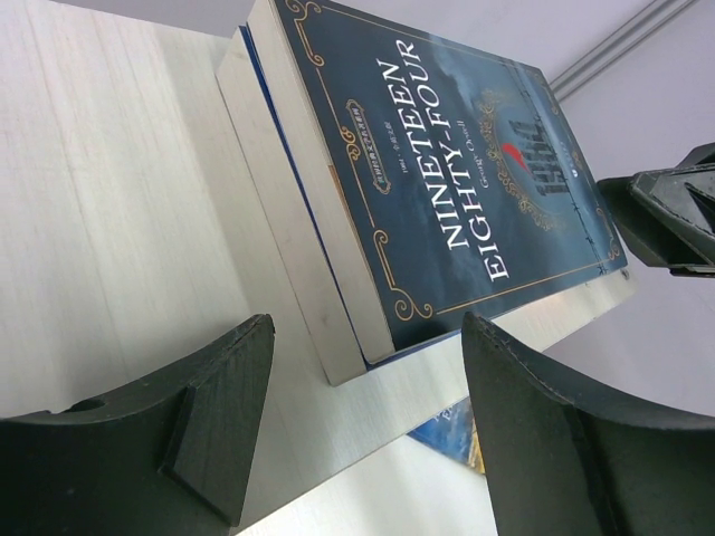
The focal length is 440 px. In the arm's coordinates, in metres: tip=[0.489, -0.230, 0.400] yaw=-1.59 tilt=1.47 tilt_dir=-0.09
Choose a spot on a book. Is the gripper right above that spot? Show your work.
Book: pixel (430, 195)
Going straight down, the gripper lands at: (365, 324)
Offset right in the image ≈ 0.017 m
Offset up in the image ≈ 0.053 m
Image right, in the arm's axes = (cos(yaw), sin(yaw)) = (cos(-1.59), sin(-1.59)) = (-0.019, -1.000)
Image up, in the arm's axes = (-sin(yaw), cos(yaw)) = (1.000, -0.019)
Move = offset right × image right + offset up × image up = 0.017 × (-0.019, -1.000) + 0.053 × (1.000, -0.019) = (0.053, -0.018) m
Goal = tip + move = (0.489, -0.230) + (0.053, -0.018) = (0.542, -0.248) m
Length of the move = √(0.053² + (-0.018)²) = 0.056 m
Lined up (within 0.02 m)? 0.056 ≥ 0.02, so no
